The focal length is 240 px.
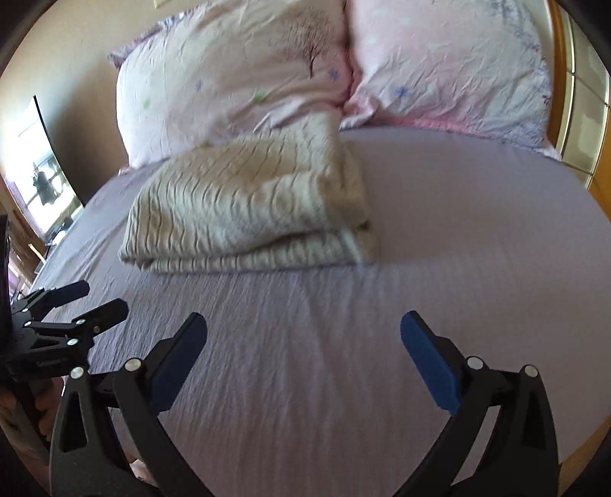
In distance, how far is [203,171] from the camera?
0.19 m

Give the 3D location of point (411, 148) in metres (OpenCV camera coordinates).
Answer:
(0.149, -0.142, 0.279)

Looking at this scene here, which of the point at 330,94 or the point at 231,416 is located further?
the point at 330,94

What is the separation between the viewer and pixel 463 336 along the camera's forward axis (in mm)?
110

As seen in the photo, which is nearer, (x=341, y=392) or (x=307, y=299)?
(x=341, y=392)

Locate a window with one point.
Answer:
(42,180)

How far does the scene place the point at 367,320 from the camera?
131 mm

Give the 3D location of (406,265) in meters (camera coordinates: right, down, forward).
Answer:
(0.071, 0.011, 0.153)

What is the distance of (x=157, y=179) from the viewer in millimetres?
192

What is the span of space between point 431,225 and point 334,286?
0.327 feet

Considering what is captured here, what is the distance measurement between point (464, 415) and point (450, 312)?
0.10 meters

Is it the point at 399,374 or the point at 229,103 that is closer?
the point at 399,374

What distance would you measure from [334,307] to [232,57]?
44.3 centimetres

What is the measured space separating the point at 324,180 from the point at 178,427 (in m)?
0.18

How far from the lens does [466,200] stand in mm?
191

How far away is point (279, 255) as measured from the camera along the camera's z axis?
165 millimetres

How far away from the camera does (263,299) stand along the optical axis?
15.3cm

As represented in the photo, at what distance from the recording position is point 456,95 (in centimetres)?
25.8
